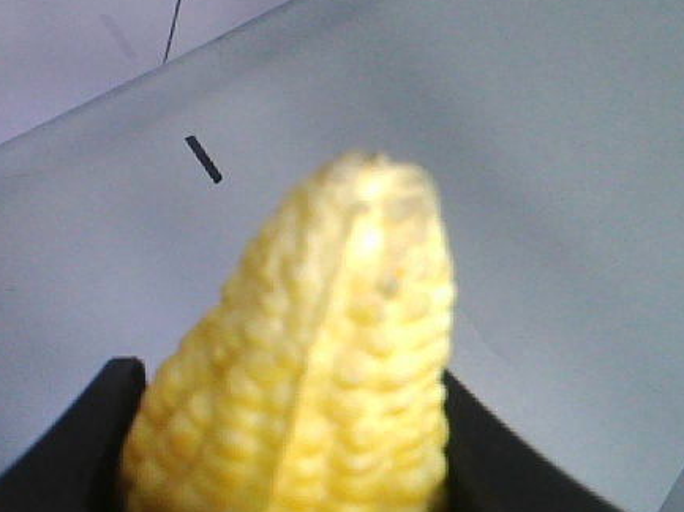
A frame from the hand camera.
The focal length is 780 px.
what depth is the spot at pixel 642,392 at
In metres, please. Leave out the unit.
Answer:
1.45
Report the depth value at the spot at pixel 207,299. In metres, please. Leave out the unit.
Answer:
1.24
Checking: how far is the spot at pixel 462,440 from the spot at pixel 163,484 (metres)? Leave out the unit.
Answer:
0.04
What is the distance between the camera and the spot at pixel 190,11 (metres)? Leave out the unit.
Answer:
1.08
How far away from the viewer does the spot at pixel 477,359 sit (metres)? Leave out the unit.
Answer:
1.35
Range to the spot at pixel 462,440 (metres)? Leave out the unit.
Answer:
0.10
